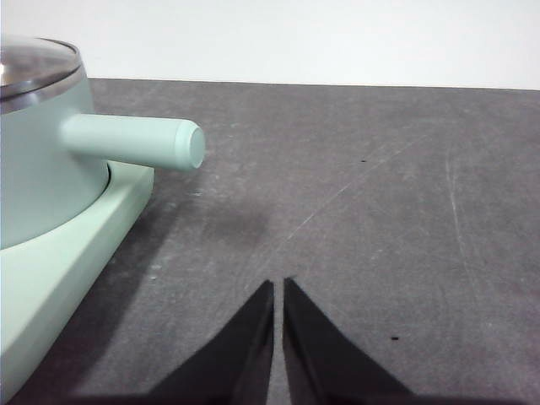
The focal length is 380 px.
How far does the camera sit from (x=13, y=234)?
0.758ft

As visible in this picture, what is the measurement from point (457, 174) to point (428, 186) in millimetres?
49

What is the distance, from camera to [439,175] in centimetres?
41.7

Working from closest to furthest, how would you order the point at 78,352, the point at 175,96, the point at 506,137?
1. the point at 78,352
2. the point at 506,137
3. the point at 175,96

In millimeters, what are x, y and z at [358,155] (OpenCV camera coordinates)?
(98, -55, 457)

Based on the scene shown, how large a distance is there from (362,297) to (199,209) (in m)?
0.17

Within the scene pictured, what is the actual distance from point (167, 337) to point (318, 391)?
200mm

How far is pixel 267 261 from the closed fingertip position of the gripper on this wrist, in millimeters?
182

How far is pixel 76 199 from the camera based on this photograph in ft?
0.84

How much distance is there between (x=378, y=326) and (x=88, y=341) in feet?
0.61

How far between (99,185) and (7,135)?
0.249 ft

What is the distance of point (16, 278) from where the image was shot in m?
0.21

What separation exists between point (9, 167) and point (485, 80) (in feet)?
2.26

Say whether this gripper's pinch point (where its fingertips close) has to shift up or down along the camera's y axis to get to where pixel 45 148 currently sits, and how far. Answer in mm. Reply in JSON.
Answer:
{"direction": "up", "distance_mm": 61}

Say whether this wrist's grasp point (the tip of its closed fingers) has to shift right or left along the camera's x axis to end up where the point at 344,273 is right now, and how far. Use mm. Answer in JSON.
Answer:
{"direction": "right", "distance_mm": 51}

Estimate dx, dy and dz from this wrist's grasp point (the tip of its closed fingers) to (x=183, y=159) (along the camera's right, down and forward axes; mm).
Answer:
(-56, -54, 100)

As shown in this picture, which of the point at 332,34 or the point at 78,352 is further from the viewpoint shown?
the point at 332,34

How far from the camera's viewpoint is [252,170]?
0.43 meters

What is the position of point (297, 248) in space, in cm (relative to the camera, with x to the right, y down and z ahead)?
(1.7, 3.9, 31.7)

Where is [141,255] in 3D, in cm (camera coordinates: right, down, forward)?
(-11.0, 4.4, 30.9)

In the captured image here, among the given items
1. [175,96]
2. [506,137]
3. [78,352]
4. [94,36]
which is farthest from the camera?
[94,36]

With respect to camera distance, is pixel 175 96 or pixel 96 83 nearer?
pixel 175 96

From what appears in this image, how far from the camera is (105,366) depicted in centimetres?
22.7

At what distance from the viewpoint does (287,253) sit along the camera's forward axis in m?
0.31

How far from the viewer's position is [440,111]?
0.58m

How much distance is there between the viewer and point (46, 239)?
23.8cm

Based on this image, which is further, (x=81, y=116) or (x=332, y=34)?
(x=332, y=34)
